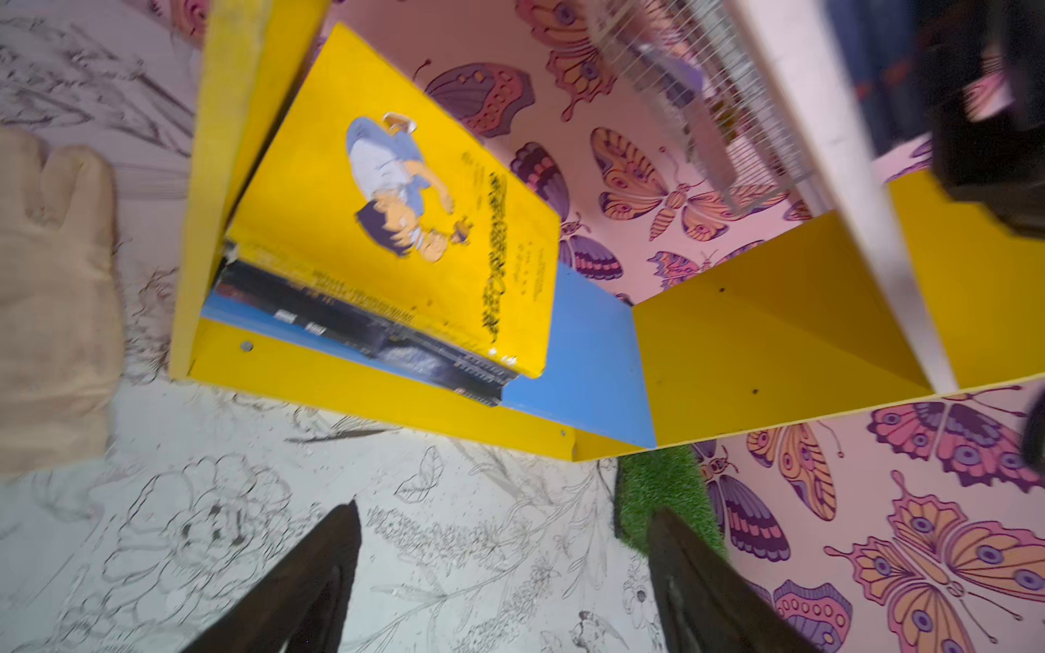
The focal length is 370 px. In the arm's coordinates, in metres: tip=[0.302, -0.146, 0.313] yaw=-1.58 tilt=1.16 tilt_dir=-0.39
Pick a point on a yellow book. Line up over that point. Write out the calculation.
Yellow book: at (304, 198)
Spot straight below the gripper: (246, 554)
Error right in the picture ≈ -0.059 m (measured in the arm's xy plane; from this camera angle, the point appears right of the landing spot)
Error up in the picture ≈ 0.143 m
Picture right, in the arm's axes = (cos(yaw), sin(yaw)) = (cos(-1.58), sin(-1.58)) = (-0.009, -1.000)
Picture up, in the arm's axes = (-sin(yaw), cos(yaw)) = (1.000, -0.009)
Move = error right · picture right + error up · picture up = -0.059 · (-0.009, -1.000) + 0.143 · (1.000, -0.009) = (0.144, 0.058) m
Goal = tip + move = (0.302, -0.146) + (0.144, 0.058) = (0.446, -0.088) m
Length of the move = √(0.144² + 0.058²) = 0.155 m
Lined up before the move (within 0.02 m)? 0.155 ≥ 0.02, so no
